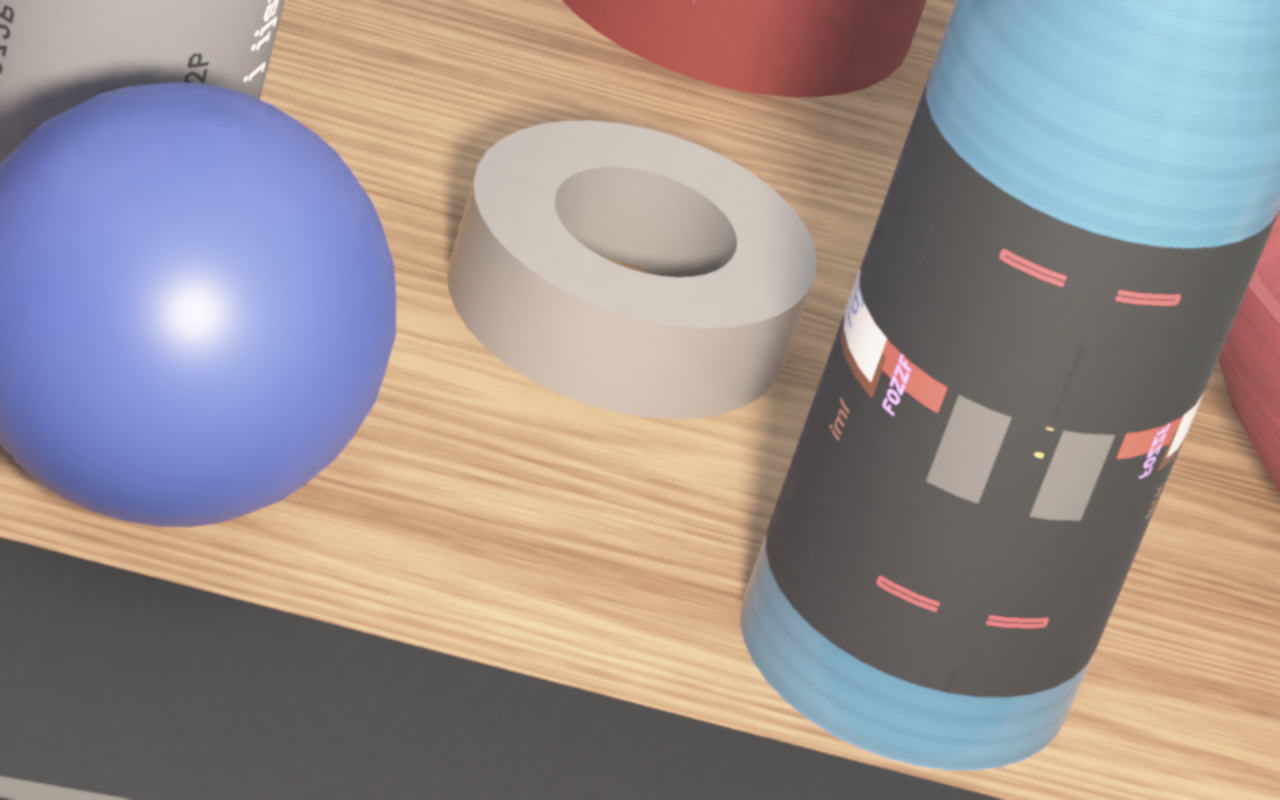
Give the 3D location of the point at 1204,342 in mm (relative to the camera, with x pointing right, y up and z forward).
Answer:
(82, 8, 632)

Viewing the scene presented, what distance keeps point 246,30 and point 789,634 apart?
12.7 centimetres

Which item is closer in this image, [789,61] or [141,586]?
[141,586]

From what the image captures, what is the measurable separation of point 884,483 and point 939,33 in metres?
0.230

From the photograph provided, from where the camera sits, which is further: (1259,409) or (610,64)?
(610,64)

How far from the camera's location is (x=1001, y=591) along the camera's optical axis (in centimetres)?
64.8

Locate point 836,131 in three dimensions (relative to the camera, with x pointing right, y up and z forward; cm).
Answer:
(3.7, 5.0, 81.6)

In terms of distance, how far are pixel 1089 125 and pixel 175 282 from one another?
132 millimetres

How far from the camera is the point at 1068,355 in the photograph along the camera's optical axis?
62.3 centimetres

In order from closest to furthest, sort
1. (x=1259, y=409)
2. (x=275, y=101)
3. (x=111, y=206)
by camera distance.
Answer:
(x=111, y=206) < (x=1259, y=409) < (x=275, y=101)

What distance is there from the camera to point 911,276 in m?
0.632

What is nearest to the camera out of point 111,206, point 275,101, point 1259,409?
point 111,206

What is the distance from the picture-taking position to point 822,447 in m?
0.656

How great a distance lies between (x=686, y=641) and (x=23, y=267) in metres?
0.122

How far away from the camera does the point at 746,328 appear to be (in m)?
0.720

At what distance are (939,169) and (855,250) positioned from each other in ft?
0.526

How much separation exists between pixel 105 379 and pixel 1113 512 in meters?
0.150

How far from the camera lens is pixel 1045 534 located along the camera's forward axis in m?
0.642

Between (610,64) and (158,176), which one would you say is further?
(610,64)

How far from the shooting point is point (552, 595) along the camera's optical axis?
0.678 metres

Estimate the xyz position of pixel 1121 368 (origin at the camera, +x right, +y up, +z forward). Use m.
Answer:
(0.069, 0.005, 0.626)

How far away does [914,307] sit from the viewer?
63.2 centimetres

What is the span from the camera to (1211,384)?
0.779m
